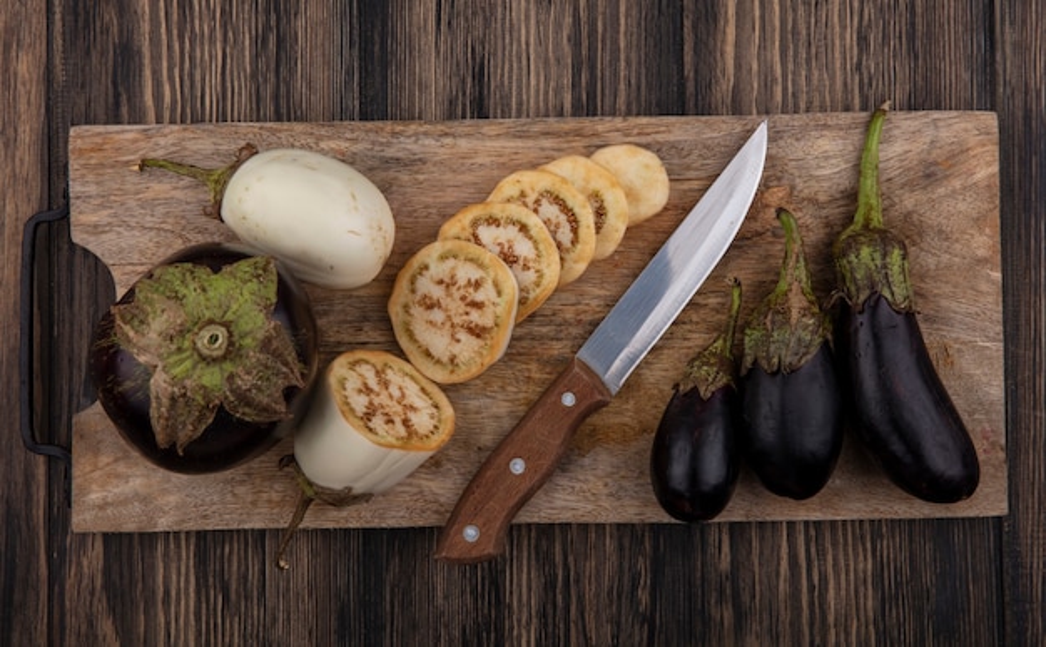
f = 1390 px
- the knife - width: 2.3 cm
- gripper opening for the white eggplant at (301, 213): 4.8 cm
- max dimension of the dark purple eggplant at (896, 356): 17.0 cm
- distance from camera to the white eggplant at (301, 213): 57.9 cm
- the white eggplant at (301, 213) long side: 11.1 cm
